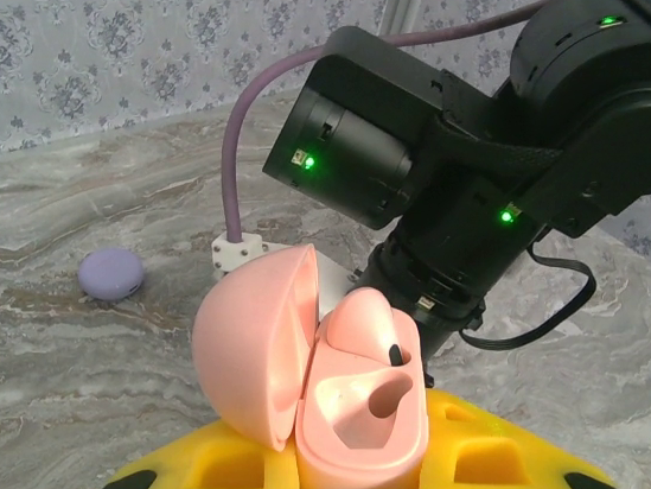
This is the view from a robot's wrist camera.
> Give me the depth of the spot at pixel x=6, y=202.
(A) 0.45 meters
(B) 1.64 meters
(C) 0.86 meters
(D) 3.14 meters
(A) 0.45 meters
> Check which of the spot at pixel x=640, y=207 and the spot at pixel x=350, y=342 is farther from the camera.
(A) the spot at pixel x=640, y=207
(B) the spot at pixel x=350, y=342
(A) the spot at pixel x=640, y=207
> depth from camera for the spot at pixel x=439, y=360
(A) 3.37 meters
(B) 0.84 meters
(C) 0.42 meters
(D) 1.68 meters
(C) 0.42 meters
> Relative to the camera, is the spot at pixel x=616, y=402 farther off than the spot at pixel x=412, y=2?
(A) Yes
(B) No
(B) No
> I want to know how far the spot at pixel x=45, y=407 is from the camera.
(A) 0.20 meters
(B) 0.32 meters
(B) 0.32 meters
> What is the direct line distance between the spot at pixel x=45, y=407 and the spot at pixel x=6, y=202?
(A) 0.22 meters
(B) 0.42 meters
(A) 0.22 meters
> Distance, the spot at pixel x=350, y=342 to the spot at pixel x=439, y=360?
(A) 0.36 meters
(B) 0.77 meters
(A) 0.36 meters
